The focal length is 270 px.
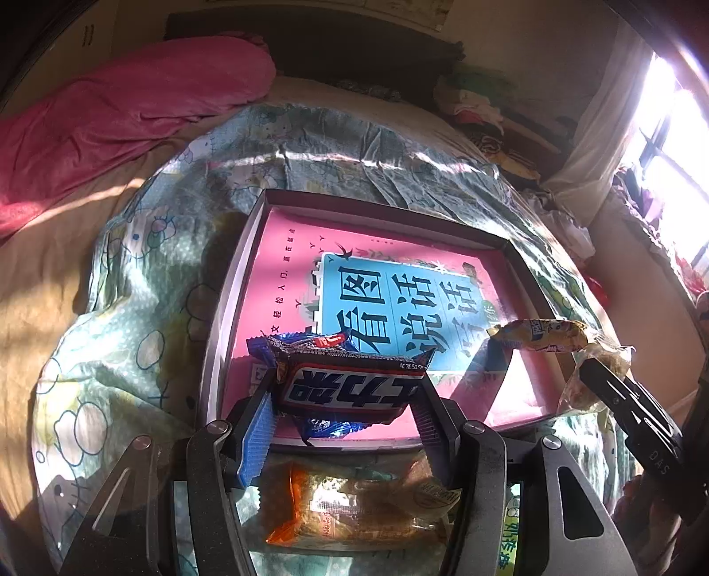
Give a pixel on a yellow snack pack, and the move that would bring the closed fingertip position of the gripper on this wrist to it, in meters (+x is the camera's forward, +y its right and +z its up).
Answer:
(541,335), offset (0.049, 0.155, 0.009)

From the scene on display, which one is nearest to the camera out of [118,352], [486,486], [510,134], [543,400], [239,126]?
[486,486]

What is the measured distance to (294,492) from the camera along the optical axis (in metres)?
0.112

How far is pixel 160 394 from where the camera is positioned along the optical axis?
0.127m

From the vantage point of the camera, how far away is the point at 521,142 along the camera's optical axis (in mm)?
1225

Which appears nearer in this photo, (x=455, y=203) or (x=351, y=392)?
(x=351, y=392)

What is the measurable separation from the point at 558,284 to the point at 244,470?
473mm

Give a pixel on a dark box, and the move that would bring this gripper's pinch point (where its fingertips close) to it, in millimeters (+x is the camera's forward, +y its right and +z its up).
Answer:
[231, 293], offset (47, -81, 42)

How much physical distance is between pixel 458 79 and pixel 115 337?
192.4 centimetres

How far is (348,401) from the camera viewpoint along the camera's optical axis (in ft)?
0.341

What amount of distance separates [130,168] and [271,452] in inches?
18.77

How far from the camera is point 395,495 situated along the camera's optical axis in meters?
0.111

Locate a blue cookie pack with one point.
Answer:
(328,426)

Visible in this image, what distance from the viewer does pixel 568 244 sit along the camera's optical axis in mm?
1022

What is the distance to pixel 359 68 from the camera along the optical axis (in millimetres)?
1288

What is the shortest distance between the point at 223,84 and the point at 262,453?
789mm

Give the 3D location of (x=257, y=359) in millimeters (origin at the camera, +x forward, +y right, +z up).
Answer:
(169, -60, -36)

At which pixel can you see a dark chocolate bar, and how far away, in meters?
[350,386], 0.101 meters

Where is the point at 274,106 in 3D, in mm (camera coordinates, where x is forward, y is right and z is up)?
(448, -155, 412)

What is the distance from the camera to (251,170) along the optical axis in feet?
1.054

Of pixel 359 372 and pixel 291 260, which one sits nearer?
pixel 359 372

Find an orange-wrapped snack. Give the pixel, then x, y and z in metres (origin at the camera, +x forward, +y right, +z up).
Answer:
(355,510), at (0.110, 0.003, -0.105)
